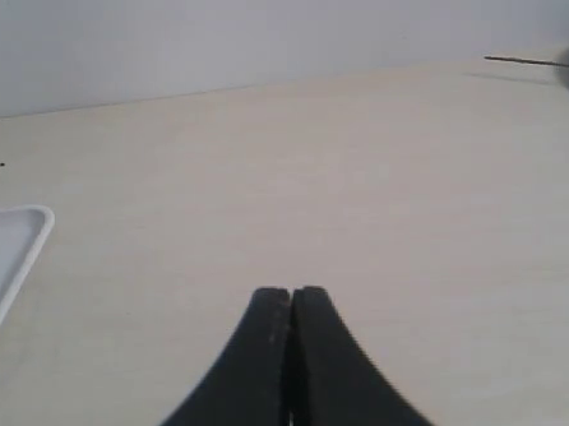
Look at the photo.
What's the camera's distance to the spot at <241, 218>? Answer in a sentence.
The spot at <241, 218> sits about 18.7 in away.

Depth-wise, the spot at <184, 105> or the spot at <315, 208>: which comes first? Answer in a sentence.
The closer one is the spot at <315, 208>.

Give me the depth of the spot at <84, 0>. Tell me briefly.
Maybe 24.2 in.

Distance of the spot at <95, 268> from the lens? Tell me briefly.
Approximately 17.6 in.

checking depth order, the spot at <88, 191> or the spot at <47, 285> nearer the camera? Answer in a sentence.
The closer one is the spot at <47, 285>.

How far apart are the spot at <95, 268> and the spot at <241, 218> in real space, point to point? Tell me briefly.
Estimated: 4.3 in.

